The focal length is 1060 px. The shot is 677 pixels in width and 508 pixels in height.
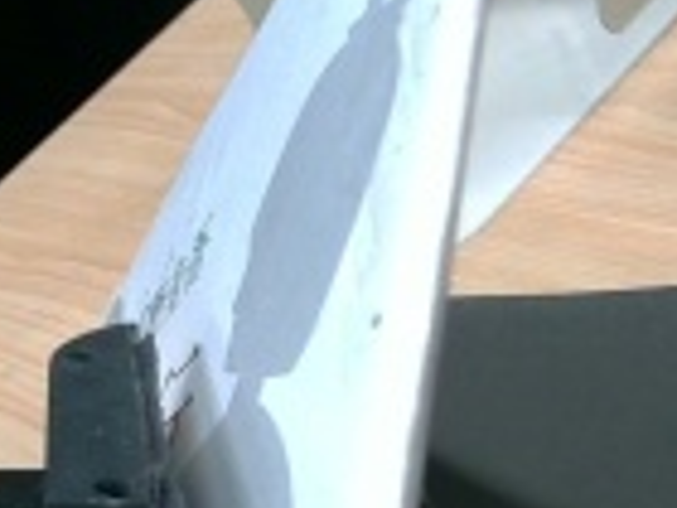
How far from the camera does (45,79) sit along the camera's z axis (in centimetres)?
92.2

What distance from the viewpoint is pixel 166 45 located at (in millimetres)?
583

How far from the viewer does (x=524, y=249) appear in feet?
1.01

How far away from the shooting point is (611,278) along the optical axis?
0.28 meters

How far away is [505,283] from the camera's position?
302 millimetres

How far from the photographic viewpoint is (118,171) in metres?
0.49

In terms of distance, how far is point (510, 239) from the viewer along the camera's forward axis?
0.32 m

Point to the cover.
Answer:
(331, 370)

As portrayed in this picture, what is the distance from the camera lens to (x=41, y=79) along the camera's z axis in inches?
36.22
